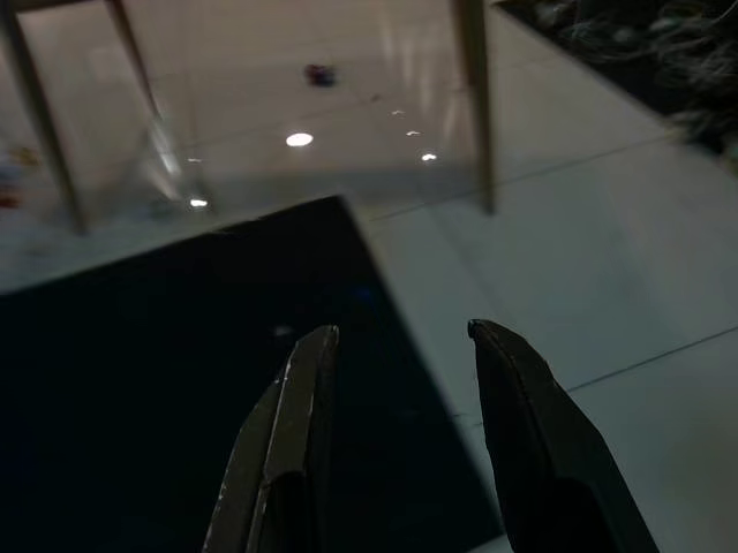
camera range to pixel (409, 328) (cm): 93.1
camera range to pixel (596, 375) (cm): 85.2
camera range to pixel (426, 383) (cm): 86.3
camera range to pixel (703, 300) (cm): 92.2
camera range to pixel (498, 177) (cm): 120.7
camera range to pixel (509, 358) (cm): 8.9
